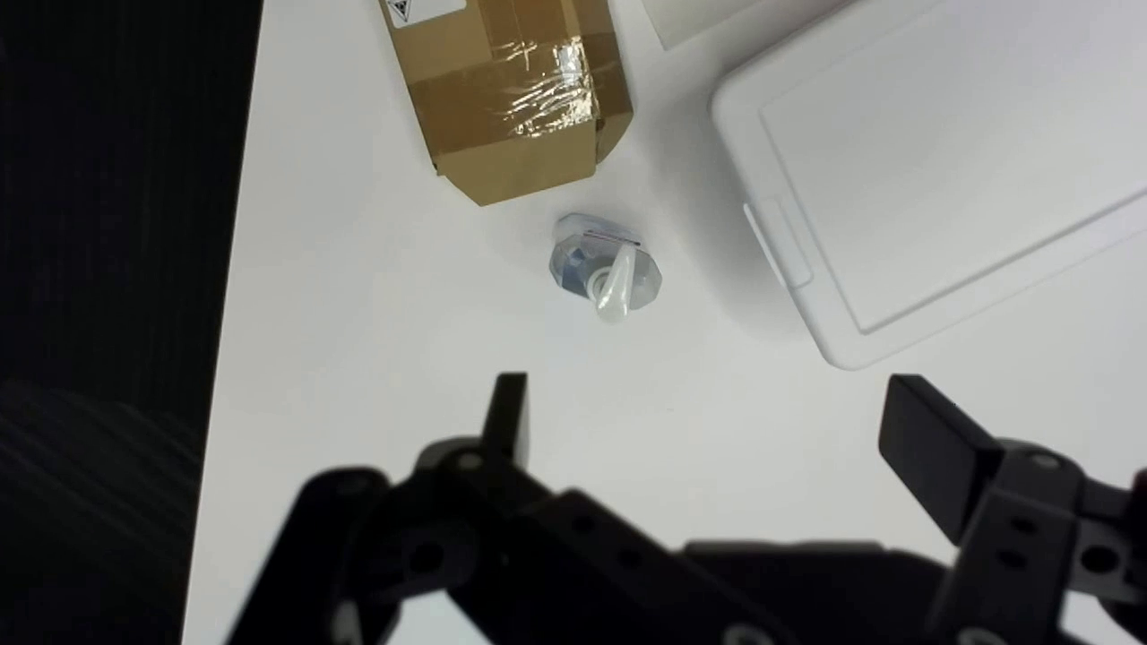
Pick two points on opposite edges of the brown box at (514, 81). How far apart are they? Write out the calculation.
Real size ≈ 14.2 cm
Opposite edges: (414, 107), (620, 55)
Size in the image = √((620 - 414)² + (107 - 55)²) = 212 px
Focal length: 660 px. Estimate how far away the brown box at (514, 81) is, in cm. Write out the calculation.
Depth = focal length × real size / size in the image = 660 × 14.2 / 212 = 44.2 cm
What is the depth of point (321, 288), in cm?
51.3
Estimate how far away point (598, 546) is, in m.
0.087
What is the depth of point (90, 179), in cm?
123.6
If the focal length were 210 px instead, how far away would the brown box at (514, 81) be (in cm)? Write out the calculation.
Depth = focal length × real size / size in the image = 210 × 14.2 / 212 = 14.1 cm
